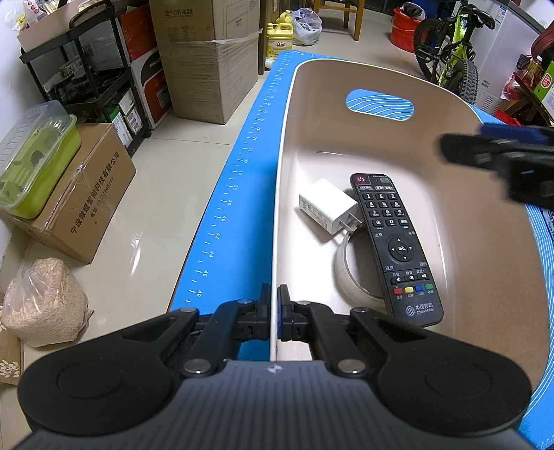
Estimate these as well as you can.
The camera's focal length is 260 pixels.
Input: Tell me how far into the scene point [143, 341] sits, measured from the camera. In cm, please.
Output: 6.7
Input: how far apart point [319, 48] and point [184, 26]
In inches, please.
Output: 43.5
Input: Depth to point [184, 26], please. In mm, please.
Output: 626
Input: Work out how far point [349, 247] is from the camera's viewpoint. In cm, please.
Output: 23.9
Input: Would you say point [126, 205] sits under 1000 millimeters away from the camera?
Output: Yes.
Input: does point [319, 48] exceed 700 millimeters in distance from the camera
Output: Yes.
